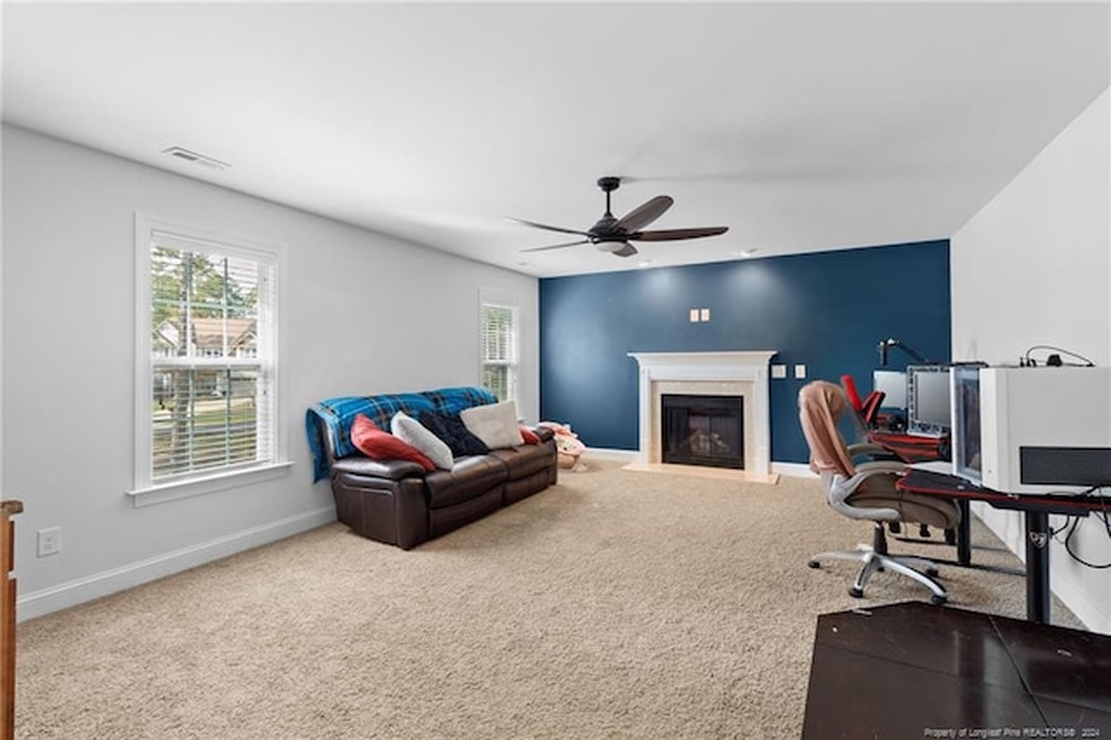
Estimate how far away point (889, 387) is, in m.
4.457
